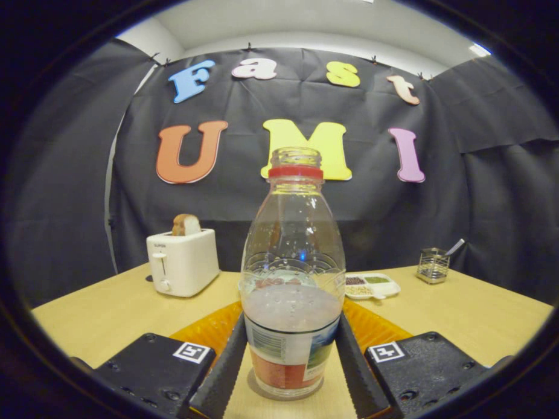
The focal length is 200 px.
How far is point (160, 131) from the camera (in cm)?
65.3
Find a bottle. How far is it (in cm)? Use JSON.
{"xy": [294, 267], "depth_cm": 9.3}
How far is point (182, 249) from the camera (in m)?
0.387
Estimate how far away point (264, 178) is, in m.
0.689
